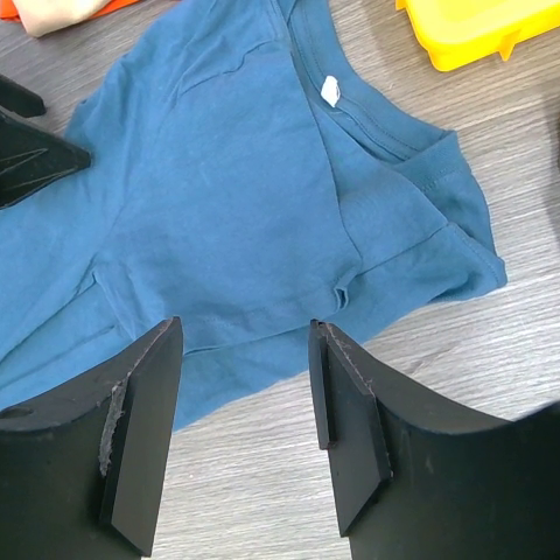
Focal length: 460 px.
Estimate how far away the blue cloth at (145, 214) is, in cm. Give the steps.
Real size ≈ 25.1 cm
Edges: (93, 95), (228, 401)
Size in the image = √((228 - 93)² + (401 - 95)²) = 334 px
Distance from the camera = focal length · real size / size in the image = 460 · 25.1 / 334 = 34.6 cm
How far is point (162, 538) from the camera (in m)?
0.327
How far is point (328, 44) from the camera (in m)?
0.313
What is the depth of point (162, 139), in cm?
34.5
